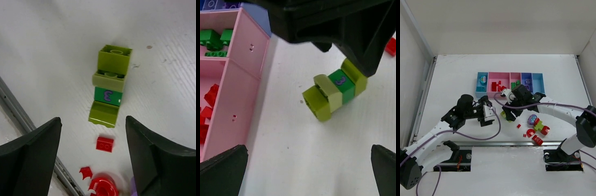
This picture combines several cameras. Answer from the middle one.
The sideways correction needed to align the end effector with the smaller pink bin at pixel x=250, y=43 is 9 centimeters left.
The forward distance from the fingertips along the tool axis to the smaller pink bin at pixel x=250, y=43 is 21 centimeters.
